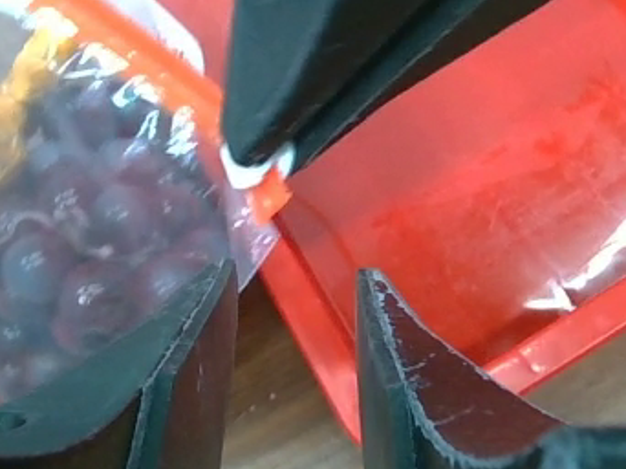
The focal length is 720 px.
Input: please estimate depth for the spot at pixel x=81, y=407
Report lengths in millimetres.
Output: ~82 mm.
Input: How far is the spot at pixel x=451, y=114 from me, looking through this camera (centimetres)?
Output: ~34.8 cm.
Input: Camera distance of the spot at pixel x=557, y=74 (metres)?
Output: ~0.348 m.
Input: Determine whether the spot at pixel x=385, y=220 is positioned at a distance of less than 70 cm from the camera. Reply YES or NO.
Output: YES.
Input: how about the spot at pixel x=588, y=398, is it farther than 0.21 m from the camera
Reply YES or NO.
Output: YES.
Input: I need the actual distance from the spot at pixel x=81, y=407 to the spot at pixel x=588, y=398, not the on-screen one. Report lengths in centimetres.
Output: ~25.1 cm.
